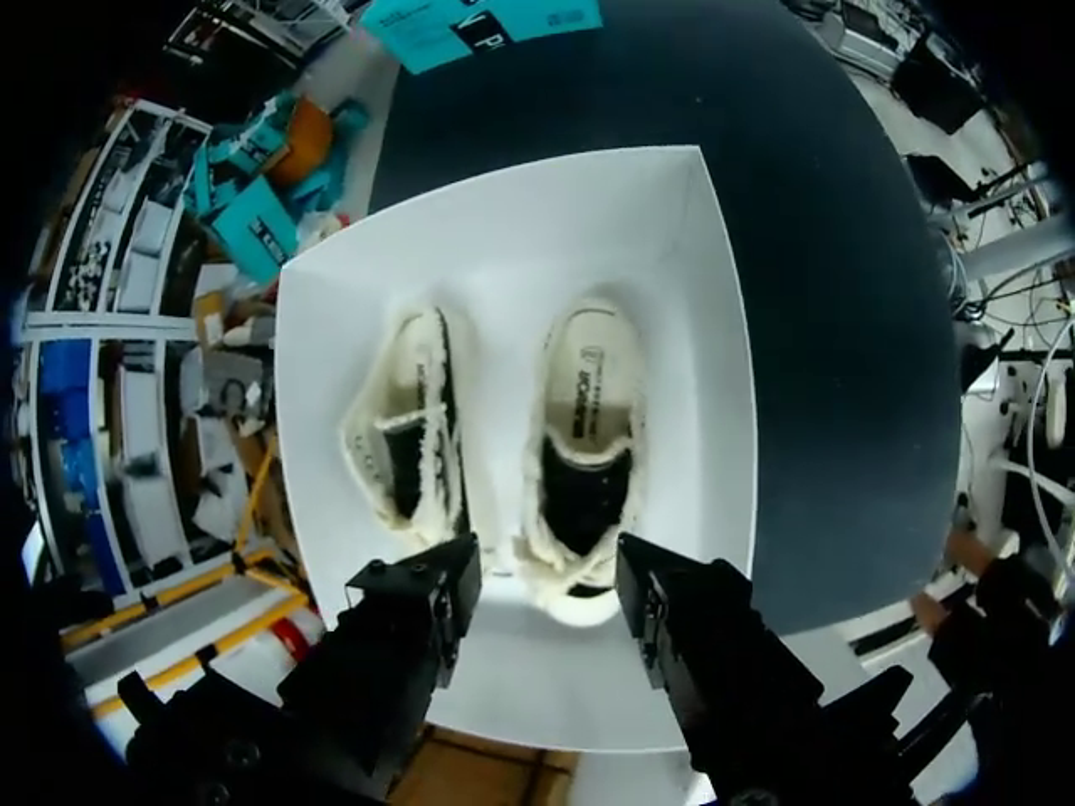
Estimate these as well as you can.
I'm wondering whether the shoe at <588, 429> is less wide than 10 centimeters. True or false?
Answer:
True.
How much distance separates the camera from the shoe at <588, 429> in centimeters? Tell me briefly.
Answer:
Relative to the camera, the shoe at <588, 429> sits at a depth of 27 centimeters.
